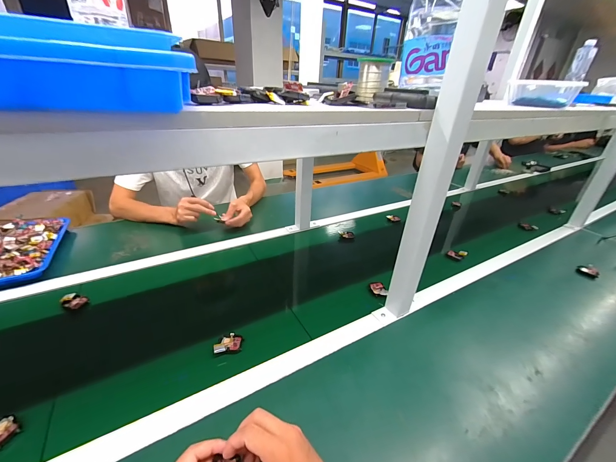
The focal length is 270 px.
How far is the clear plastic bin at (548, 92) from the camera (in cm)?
73.0
